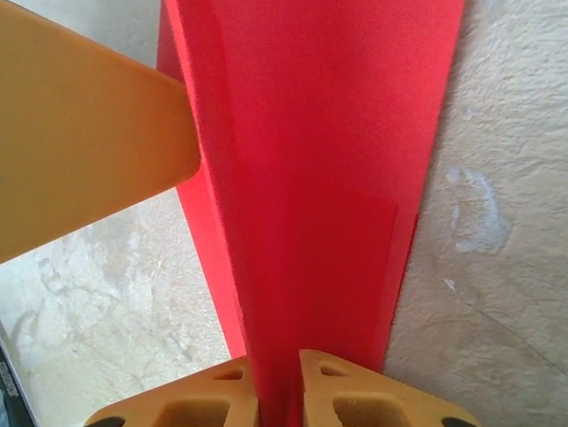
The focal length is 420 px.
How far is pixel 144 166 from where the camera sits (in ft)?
0.212

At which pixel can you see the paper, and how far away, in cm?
(325, 128), 8.1 cm

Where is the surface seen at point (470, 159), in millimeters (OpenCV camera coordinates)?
(30, -9, 67)

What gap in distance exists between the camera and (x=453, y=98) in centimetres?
6.8

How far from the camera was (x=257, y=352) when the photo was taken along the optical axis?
0.081 meters

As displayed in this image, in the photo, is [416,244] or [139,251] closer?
[416,244]

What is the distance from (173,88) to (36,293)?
0.253 m

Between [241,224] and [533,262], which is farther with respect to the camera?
[241,224]

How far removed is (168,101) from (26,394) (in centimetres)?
34.6

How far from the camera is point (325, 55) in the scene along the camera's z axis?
0.078 m

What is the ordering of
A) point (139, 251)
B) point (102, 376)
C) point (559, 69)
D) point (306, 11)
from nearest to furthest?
point (559, 69) → point (306, 11) → point (139, 251) → point (102, 376)

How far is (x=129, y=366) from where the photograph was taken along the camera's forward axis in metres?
0.171

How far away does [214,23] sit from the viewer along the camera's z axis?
0.088 meters

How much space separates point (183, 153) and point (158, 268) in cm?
8.4

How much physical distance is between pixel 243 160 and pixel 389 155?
0.032 metres

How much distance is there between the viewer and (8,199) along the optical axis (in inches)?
1.97

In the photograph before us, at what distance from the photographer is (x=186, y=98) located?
2.78 inches

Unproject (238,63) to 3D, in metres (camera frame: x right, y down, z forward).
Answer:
(-0.010, -0.032, 0.088)
